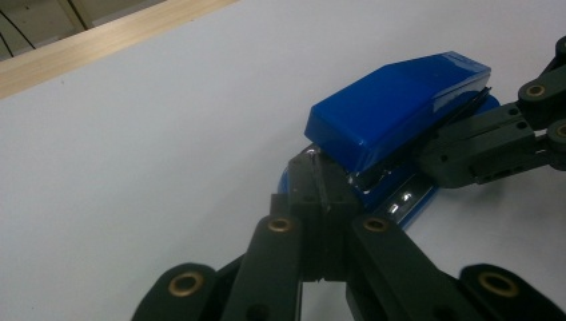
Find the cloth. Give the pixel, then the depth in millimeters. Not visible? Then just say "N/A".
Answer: N/A
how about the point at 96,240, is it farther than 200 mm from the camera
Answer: no
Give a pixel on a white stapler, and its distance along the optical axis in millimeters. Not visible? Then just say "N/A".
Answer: N/A
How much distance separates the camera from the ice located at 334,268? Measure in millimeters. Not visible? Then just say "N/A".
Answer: N/A
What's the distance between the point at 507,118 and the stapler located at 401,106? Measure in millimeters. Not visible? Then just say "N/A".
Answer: around 46 mm
